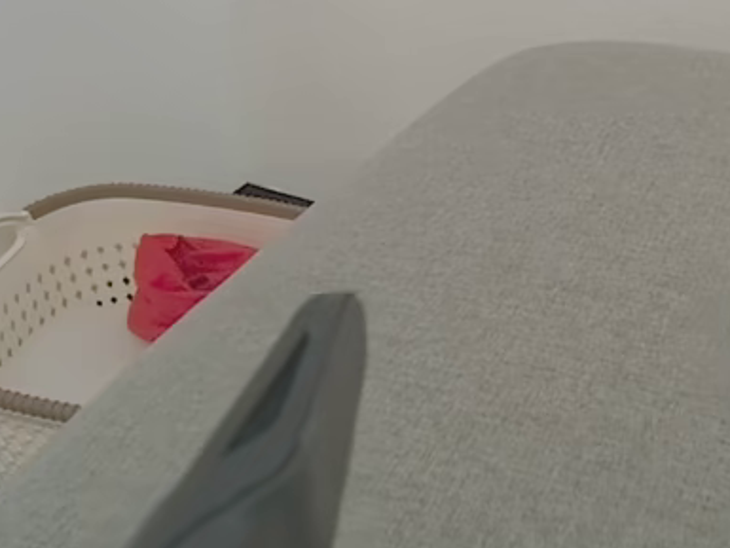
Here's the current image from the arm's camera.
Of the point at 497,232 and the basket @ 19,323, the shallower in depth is the point at 497,232.
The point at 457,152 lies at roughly 430 mm from the camera.
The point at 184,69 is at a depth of 920 mm.
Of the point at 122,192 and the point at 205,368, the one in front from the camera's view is the point at 205,368.
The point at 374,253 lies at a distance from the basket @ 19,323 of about 518 mm.
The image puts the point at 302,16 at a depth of 883 mm.
